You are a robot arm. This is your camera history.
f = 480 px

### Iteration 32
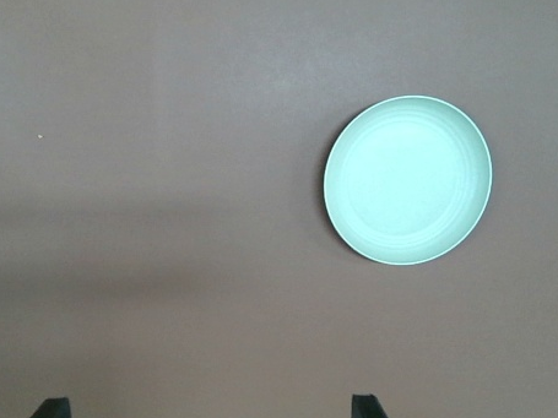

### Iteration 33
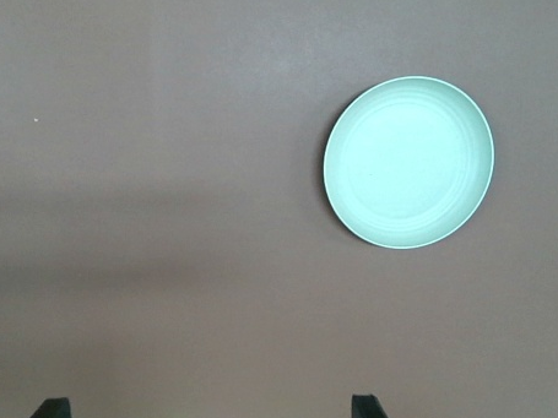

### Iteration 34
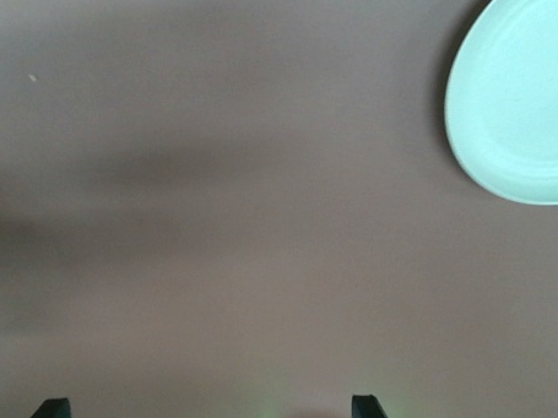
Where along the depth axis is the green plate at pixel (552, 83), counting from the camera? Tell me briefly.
That's 0.439 meters.
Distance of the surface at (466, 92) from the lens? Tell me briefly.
It's roughly 0.439 meters from the lens.
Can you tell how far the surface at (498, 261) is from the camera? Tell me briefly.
The depth is 0.534 meters.
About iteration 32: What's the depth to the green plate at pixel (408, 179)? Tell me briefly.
Depth: 0.661 meters.
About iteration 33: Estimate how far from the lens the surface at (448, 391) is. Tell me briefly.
Looks like 0.734 meters.
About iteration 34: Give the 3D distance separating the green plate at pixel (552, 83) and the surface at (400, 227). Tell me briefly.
Roughly 0.187 meters in a straight line.
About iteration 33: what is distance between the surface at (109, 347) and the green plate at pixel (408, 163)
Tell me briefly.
I'd say 0.500 meters.
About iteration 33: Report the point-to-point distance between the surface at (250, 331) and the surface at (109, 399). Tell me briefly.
That's roughly 0.242 meters.
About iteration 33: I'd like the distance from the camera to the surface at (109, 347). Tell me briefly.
That's 0.674 meters.
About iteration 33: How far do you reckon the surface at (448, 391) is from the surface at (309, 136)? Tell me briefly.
Around 0.447 meters, point to point.
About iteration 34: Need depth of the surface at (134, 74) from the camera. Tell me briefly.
0.441 meters, roughly.
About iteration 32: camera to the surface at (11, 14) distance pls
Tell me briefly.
The camera is 0.584 meters from the surface at (11, 14).
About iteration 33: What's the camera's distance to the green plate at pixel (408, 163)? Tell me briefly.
Looks like 0.655 meters.
